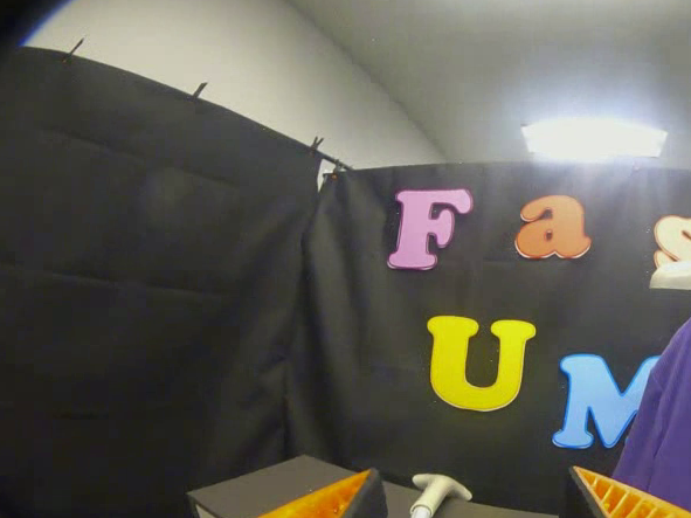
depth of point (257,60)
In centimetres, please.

About 156.7 centimetres from the camera.

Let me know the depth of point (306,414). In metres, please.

It's about 1.118 metres away.

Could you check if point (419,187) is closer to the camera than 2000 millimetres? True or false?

True.

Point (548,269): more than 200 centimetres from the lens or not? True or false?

False.

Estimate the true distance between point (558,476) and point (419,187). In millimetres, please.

Estimated: 1111 millimetres.

